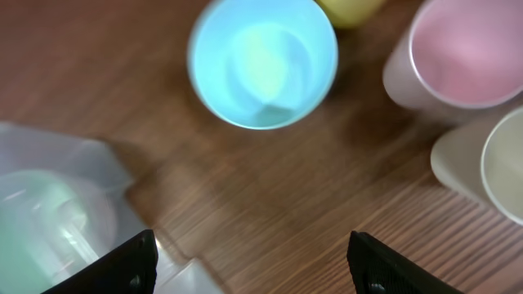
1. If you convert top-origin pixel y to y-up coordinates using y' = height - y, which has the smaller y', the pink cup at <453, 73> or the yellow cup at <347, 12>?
The pink cup
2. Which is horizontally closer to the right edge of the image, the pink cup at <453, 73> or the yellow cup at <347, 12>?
The pink cup
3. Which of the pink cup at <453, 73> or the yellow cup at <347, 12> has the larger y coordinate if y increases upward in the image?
The yellow cup
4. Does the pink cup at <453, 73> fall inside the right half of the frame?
Yes
